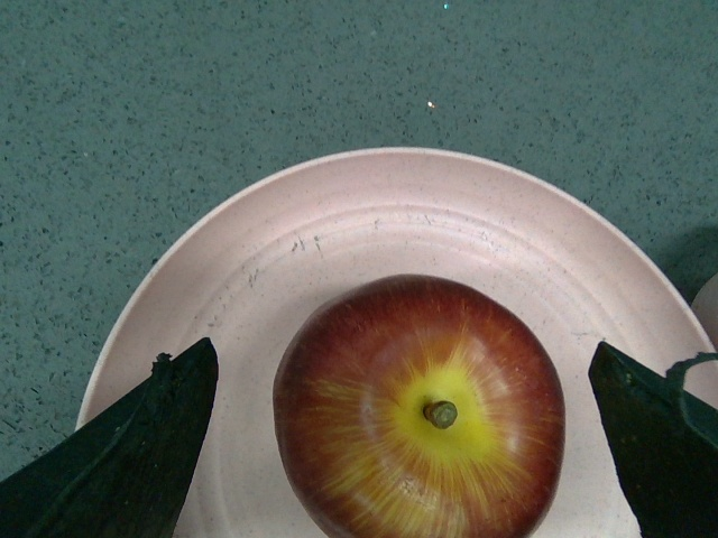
<question>What are the components, in mm, of the vector that starts at the fingertips and ends at the apple? Use camera axes x right, y down, z forward.</question>
<answer>(3, 13, -3)</answer>
